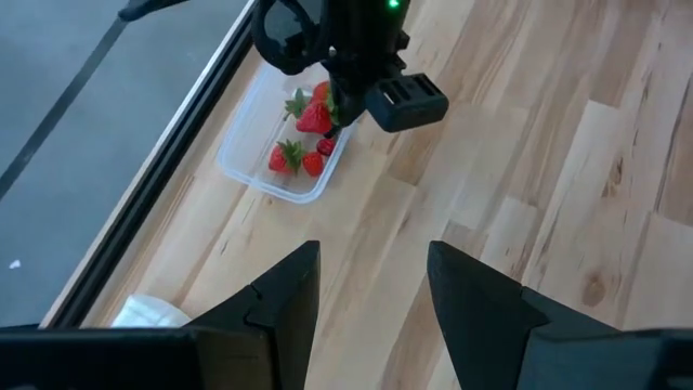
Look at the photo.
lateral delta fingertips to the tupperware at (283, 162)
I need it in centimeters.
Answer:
8.6 centimeters to the left.
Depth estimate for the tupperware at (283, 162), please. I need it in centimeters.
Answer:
40.6 centimeters.
